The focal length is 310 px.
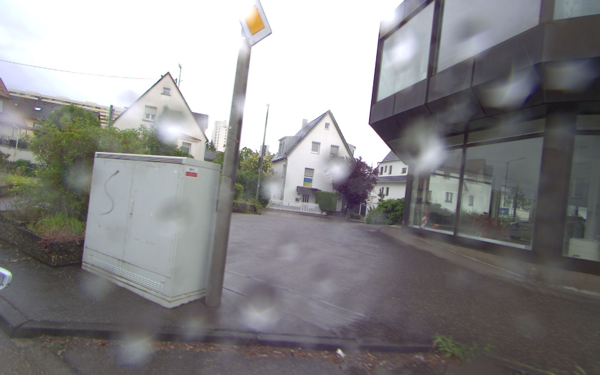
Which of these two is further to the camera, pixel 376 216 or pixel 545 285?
pixel 376 216

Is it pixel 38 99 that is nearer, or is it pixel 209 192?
pixel 209 192

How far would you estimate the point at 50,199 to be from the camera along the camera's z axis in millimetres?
4592

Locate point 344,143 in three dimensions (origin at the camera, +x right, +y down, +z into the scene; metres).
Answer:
(4.95, -5.71, 35.27)

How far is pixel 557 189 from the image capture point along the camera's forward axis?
19.7 ft

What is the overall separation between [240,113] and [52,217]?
3662mm

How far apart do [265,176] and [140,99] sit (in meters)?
13.6

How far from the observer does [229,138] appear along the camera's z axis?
3.35 m

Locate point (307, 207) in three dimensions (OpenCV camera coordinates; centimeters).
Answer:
(65, 112, 3113)

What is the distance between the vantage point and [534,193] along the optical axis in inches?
658

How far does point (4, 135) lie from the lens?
30.7 meters

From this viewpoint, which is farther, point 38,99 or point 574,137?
point 38,99

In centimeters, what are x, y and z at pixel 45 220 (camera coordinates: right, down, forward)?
(-383, 35, 461)

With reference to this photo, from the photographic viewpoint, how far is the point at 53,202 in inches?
188

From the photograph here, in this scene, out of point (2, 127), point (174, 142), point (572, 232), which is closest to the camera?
point (572, 232)

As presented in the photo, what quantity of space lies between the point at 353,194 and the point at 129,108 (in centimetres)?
2298

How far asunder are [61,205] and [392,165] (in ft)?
136

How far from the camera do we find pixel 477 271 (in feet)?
21.2

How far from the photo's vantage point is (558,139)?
239 inches

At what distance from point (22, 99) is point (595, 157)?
68749 millimetres

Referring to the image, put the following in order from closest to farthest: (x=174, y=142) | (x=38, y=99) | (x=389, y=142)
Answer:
1. (x=389, y=142)
2. (x=174, y=142)
3. (x=38, y=99)

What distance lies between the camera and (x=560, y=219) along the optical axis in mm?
5962

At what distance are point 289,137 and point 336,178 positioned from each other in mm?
7868
